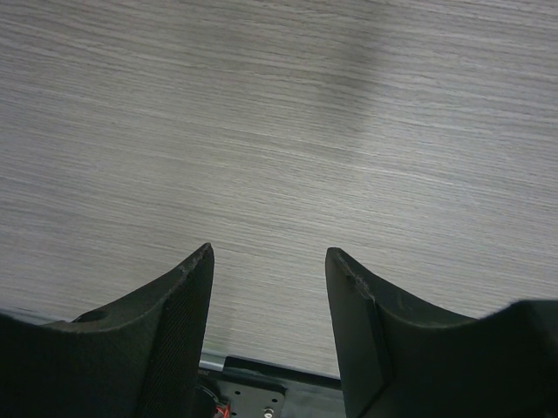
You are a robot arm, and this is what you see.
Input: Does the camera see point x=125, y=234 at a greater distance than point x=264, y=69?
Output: yes
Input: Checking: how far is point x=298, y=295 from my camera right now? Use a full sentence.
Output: From the viewpoint of this photo, point x=298, y=295 is 11.8 inches away.
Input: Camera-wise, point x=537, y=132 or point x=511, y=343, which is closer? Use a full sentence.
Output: Measured from the camera, the closer of point x=537, y=132 and point x=511, y=343 is point x=511, y=343.
